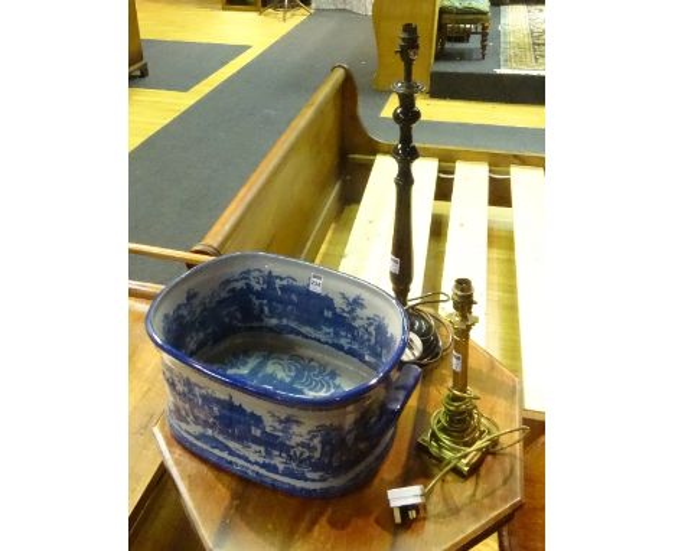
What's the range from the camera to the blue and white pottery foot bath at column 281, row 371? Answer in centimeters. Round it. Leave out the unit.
164
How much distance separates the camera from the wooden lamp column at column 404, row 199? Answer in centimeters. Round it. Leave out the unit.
168
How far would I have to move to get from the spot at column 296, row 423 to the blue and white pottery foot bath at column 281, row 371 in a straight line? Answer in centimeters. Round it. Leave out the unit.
19
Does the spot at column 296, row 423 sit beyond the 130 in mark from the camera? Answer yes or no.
no
